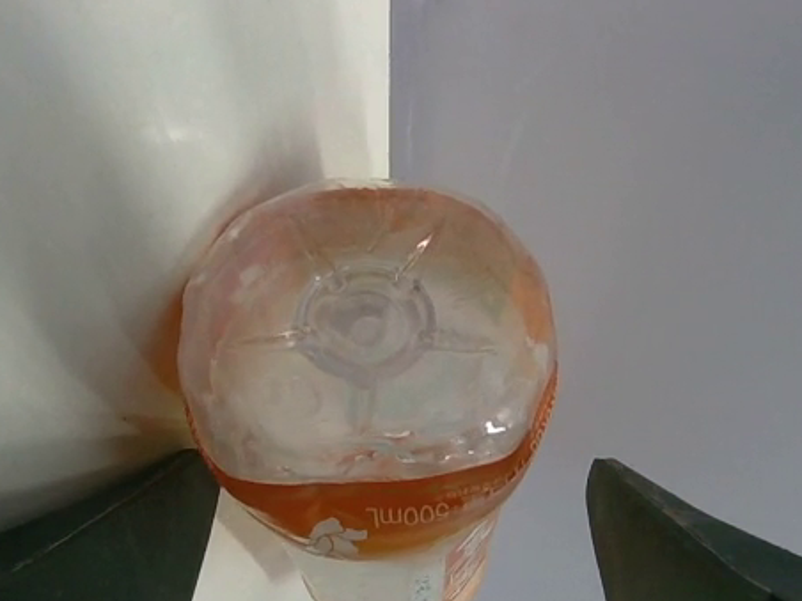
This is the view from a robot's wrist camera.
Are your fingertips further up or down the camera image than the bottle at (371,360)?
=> down
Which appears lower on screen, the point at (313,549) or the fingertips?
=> the point at (313,549)
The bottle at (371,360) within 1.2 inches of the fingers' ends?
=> no
